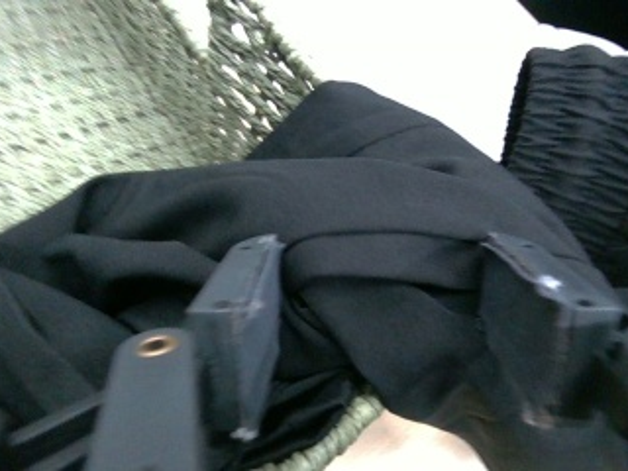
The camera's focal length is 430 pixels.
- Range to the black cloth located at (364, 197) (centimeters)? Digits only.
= 10.2
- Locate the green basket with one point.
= (48, 108)
